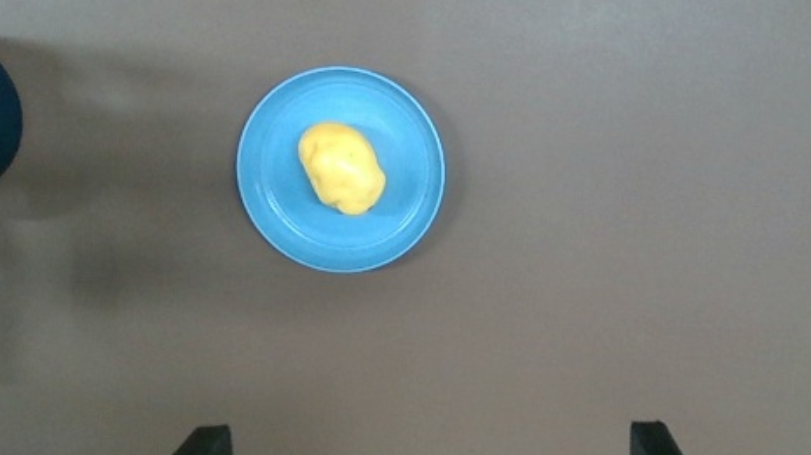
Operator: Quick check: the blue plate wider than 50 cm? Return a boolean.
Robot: false
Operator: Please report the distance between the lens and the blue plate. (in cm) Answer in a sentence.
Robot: The blue plate has a depth from the camera of 66.6 cm.
